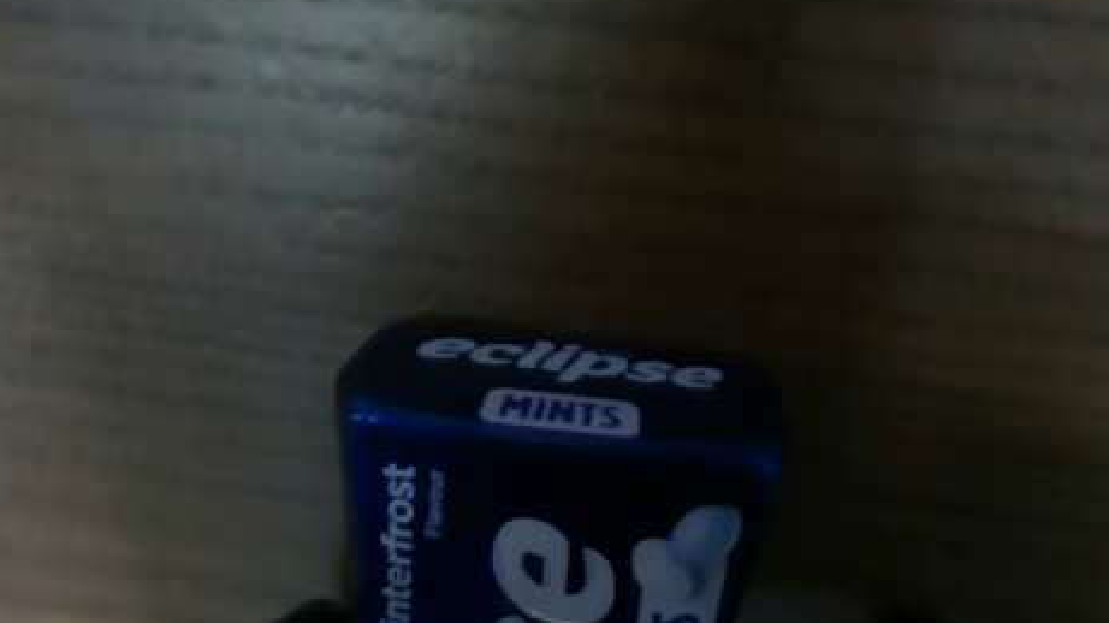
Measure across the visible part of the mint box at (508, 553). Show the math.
Real span: about 3.6 cm
Edges: (352, 553), (756, 553)
Apparent span = 756 - 352 = 404 px
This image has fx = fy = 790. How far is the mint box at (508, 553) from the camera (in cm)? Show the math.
Distance from the camera = focal length * real span / apparent span = 790 * 3.6 / 404 = 7.0 cm
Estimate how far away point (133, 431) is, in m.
0.09
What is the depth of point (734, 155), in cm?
7.6
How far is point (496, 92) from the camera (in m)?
0.08
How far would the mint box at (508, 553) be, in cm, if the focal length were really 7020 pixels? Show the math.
Distance from the camera = focal length * real span / apparent span = 7020 * 3.6 / 404 = 62.6 cm
